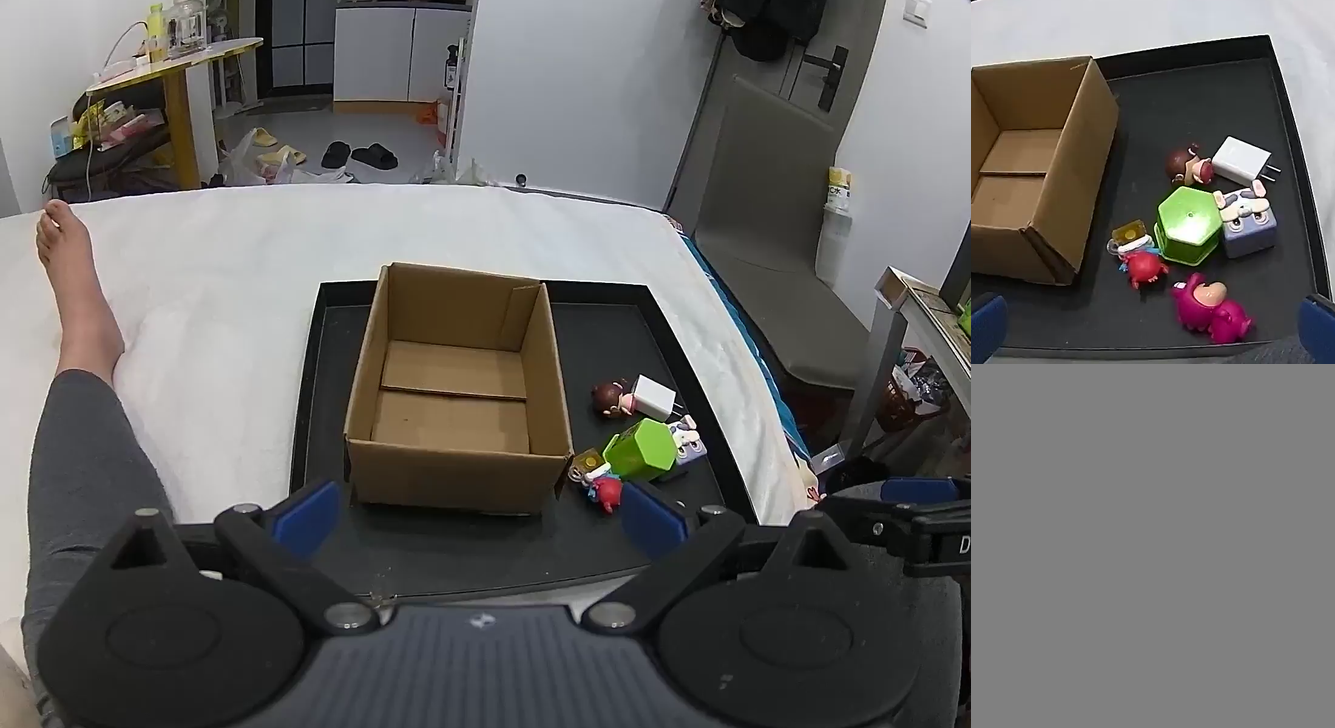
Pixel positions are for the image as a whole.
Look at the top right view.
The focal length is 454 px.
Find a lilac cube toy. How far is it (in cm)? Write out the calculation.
Pixel: (1246, 225)
Edges: (1237, 190), (1255, 251)
Size in pixels = sqrt((1255 - 1237)^2 + (251 - 190)^2) = 64 px
Actual size ≈ 5.3 cm
Distance from the camera = focal length * actual size / size in pixels = 454 * 5.3 / 64 = 37.6 cm
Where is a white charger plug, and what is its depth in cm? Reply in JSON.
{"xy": [1240, 158], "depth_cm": 41.0}
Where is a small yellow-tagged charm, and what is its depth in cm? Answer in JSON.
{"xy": [1130, 236], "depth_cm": 38.2}
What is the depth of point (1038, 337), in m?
0.366
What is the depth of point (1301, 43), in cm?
53.5
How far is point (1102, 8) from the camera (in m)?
0.691
